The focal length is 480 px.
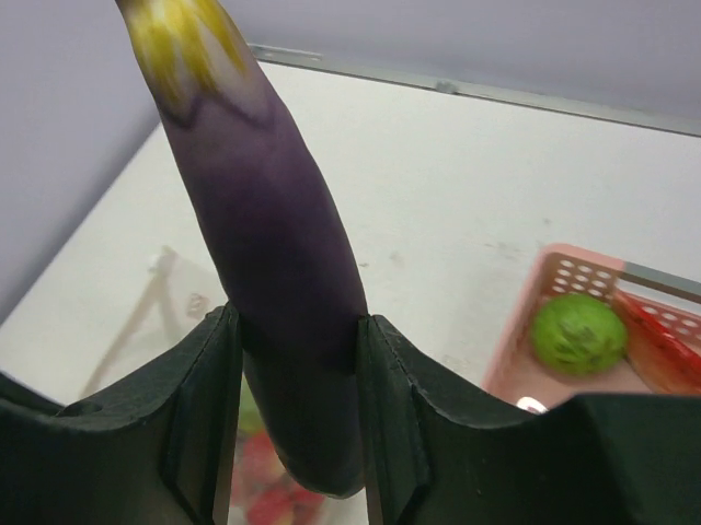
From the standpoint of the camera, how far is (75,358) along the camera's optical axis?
581 mm

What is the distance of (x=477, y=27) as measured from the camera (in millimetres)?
613

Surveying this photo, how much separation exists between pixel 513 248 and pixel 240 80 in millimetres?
473

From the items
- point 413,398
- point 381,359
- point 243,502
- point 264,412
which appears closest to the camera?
point 413,398

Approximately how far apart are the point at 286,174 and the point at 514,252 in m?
0.456

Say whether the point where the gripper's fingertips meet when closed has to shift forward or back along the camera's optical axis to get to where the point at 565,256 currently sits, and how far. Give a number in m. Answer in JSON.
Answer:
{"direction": "forward", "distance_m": 0.280}

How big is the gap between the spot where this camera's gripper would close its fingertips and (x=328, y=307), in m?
0.018

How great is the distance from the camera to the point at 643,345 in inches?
16.44

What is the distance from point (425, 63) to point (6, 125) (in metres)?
0.589

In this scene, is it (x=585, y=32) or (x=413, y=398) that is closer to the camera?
(x=413, y=398)

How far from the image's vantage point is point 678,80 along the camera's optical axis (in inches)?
21.91

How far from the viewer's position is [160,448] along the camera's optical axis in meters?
0.060

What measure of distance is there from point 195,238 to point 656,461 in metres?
0.645

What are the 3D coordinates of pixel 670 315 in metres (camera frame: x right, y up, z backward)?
(0.268, -0.045, -0.420)

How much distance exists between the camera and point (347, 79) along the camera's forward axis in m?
0.718

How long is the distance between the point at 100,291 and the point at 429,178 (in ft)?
1.524

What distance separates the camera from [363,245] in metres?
0.572

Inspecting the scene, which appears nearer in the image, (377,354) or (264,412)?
(377,354)

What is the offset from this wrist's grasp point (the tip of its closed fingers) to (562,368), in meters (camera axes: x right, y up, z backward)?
(0.197, -0.073, -0.275)

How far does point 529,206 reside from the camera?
55.2 cm

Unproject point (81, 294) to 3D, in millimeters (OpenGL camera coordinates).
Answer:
(-374, -45, -629)

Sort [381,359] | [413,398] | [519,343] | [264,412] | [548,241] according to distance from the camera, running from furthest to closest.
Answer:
[548,241]
[519,343]
[264,412]
[381,359]
[413,398]

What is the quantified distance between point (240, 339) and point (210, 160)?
0.162ft

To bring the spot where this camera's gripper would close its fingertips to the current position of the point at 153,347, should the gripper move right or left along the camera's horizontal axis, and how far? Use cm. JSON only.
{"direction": "left", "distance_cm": 22.7}

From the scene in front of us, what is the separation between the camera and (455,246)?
546mm

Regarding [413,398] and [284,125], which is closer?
[413,398]

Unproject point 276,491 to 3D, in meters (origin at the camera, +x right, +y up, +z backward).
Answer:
(-0.059, -0.182, -0.372)
